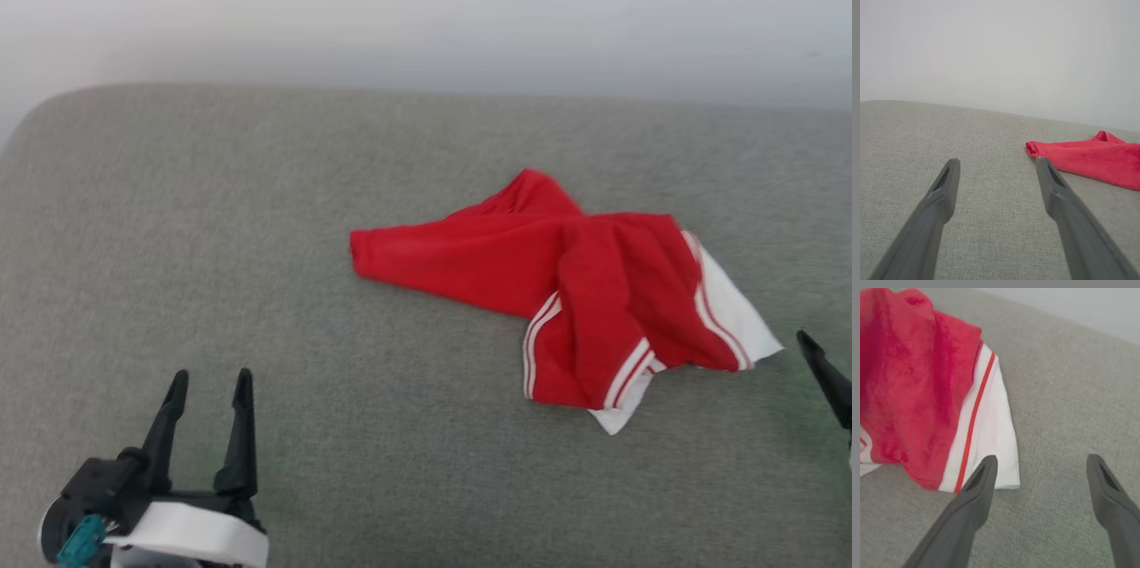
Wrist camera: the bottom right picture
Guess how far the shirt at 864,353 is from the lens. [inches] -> About 6.7in from the camera.
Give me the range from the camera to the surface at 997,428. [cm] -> Looks like 17.7cm.
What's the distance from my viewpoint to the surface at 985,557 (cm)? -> The depth is 15.7cm.
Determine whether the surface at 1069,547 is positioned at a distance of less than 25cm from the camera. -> yes
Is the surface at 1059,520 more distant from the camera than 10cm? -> yes
